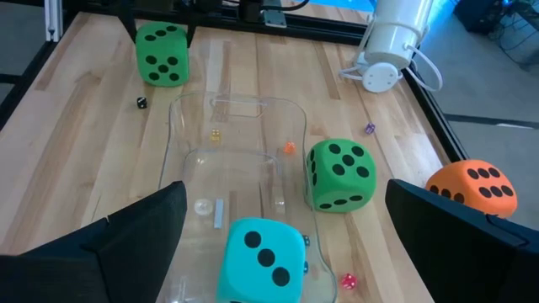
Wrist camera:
the green die at (x=341, y=167) breadth (millimetres): 88
farther from viewpoint the teal die at (x=261, y=278) vs the green die at (x=341, y=167): green die
distance camera to the small black die at (x=141, y=100) (millimetres): 440
